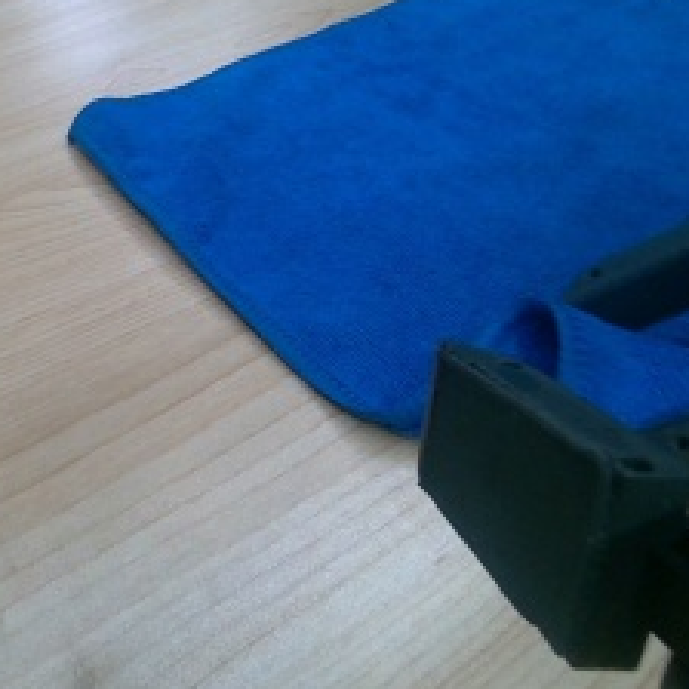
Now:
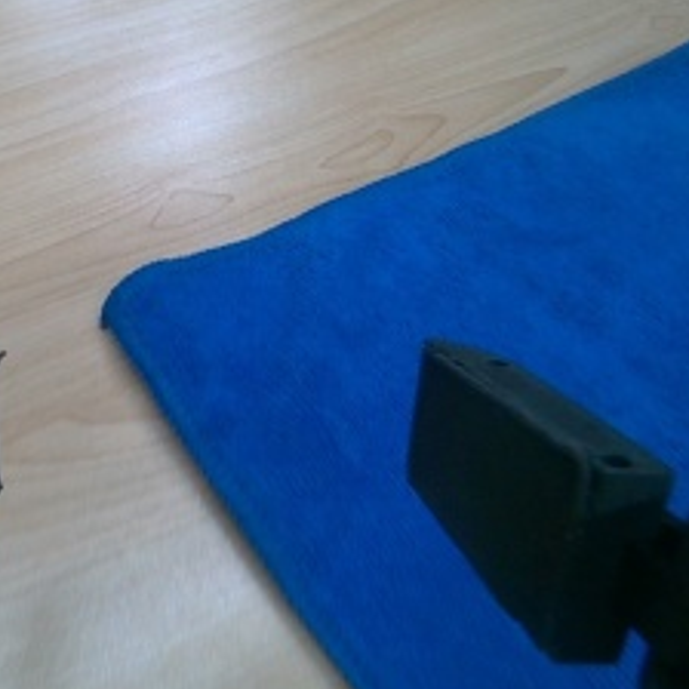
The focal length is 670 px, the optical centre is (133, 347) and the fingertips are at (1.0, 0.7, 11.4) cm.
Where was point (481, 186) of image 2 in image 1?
[351, 43]
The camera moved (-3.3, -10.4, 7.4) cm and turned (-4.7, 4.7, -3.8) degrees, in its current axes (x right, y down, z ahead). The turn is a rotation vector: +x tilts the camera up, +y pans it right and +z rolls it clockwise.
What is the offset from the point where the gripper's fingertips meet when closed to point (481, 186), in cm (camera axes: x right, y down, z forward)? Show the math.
In image 1: (351, 43)
Lens distortion: small
With the camera's turn undone = (351, 43) rotated by (4.7, -4.7, 3.8) degrees = (321, -4)
Parallax in y = -4 − 186 = -190 px
Pixels from centre = -4 − 347 = -351 px
Depth = (focal length × move down − pixels from centre × move ahead) ÷ parallax = (670 × (-10.4) − (-351) × 7.4) ÷ (-190) = (-6968 − (-2597.4)) ÷ (-190) = -4370.6 ÷ (-190) = 23.0 cm
Right of the camera = (x − centre x) × depth ÷ focal length = (481 − 133) × 23.0 ÷ 670 = 11.9 cm
Down from the camera = (y − centre y) × depth ÷ focal length = (186 − 347) × 23.0 ÷ 670 = -5.5 cm
From the fingertips = (right, down, depth) − fingertips = (11.9, -5.5, 23.0) − (1.0, 0.7, 11.4) = (10.9, -6.2, 11.6) cm
Would closing now pinch that exact spot? no
